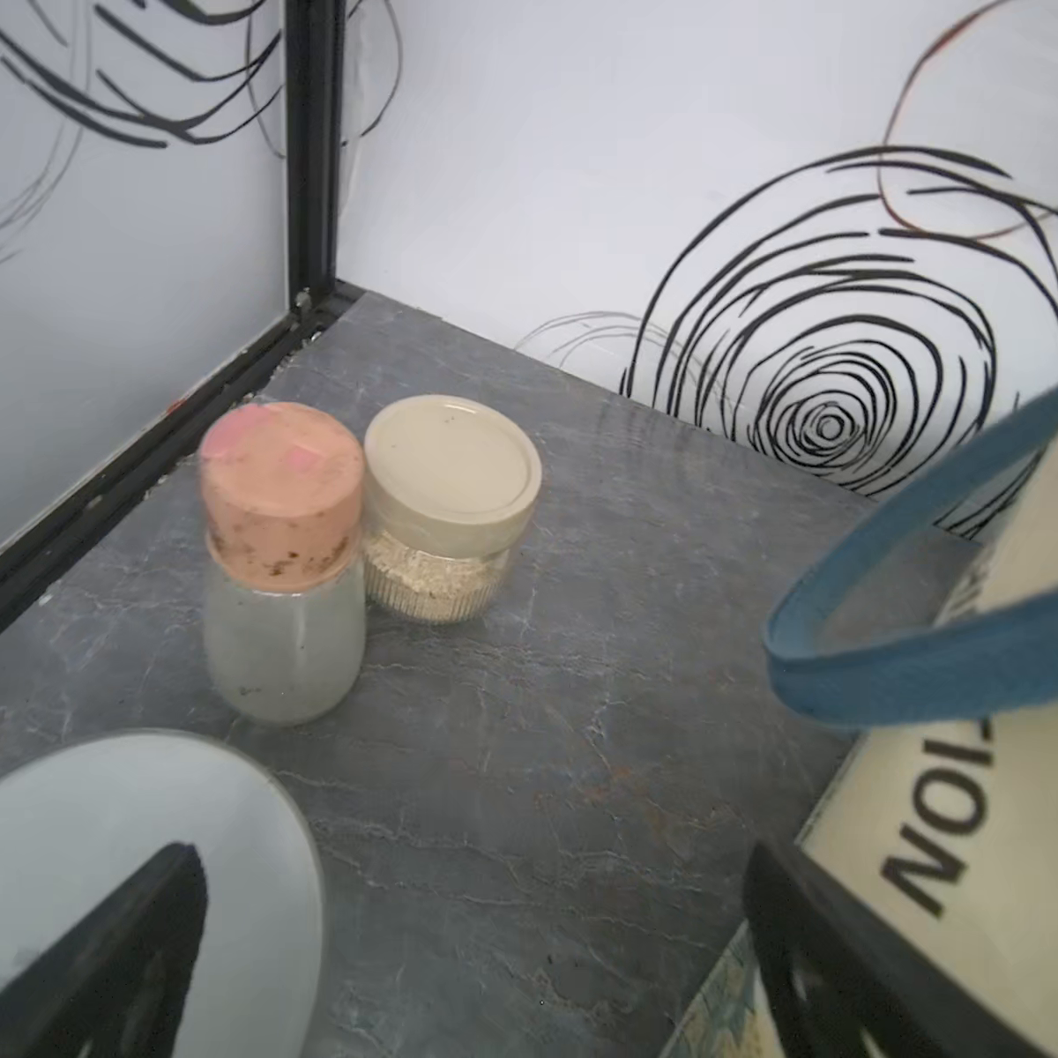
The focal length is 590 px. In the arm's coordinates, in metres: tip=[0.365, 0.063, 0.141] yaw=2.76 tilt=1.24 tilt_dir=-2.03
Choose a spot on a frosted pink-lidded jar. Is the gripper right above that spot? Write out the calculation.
Frosted pink-lidded jar: at (279, 457)
Going straight down, the gripper lands at: (370, 1006)
Gap right in the image ≈ -0.053 m
Gap up in the image ≈ 0.108 m
Image right, in the arm's axes = (cos(yaw), sin(yaw)) = (cos(2.76), sin(2.76)) = (-0.928, 0.372)
Image up, in the arm's axes = (-sin(yaw), cos(yaw)) = (-0.372, -0.928)
Move = gap right × image right + gap up × image up = -0.053 × (-0.928, 0.372) + 0.108 × (-0.372, -0.928) = (0.009, -0.120) m
Goal = tip + move = (0.365, 0.063) + (0.009, -0.120) = (0.374, -0.057) m
Distance to move = √(0.009² + (-0.120)²) = 0.120 m
Lined up (within 0.02 m)? 0.120 ≥ 0.02, so no
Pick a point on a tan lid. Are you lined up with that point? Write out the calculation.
Tan lid: at (450, 457)
Going straight down, the gripper lands at: (370, 1006)
Gap right in the image ≈ 0.006 m
Gap up in the image ≈ 0.171 m
Image right, in the arm's axes = (cos(yaw), sin(yaw)) = (cos(2.76), sin(2.76)) = (-0.928, 0.372)
Image up, in the arm's axes = (-sin(yaw), cos(yaw)) = (-0.372, -0.928)
Move = gap right × image right + gap up × image up = 0.006 × (-0.928, 0.372) + 0.171 × (-0.372, -0.928) = (-0.069, -0.156) m
Goal = tip + move = (0.365, 0.063) + (-0.069, -0.156) = (0.296, -0.093) m
Distance to move = √((-0.069)² + (-0.156)²) = 0.171 m
Lined up (within 0.02 m)? 0.171 ≥ 0.02, so no
